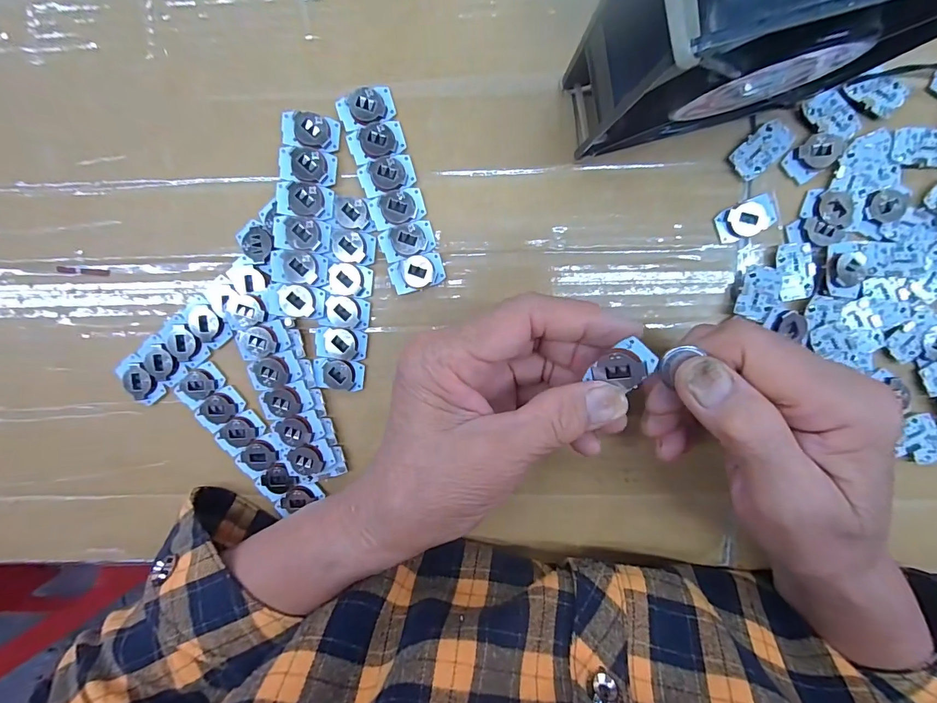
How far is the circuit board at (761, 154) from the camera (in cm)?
21.0
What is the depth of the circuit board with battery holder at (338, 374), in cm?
23.3
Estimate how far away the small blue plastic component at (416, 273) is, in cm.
22.5
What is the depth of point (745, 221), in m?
0.212
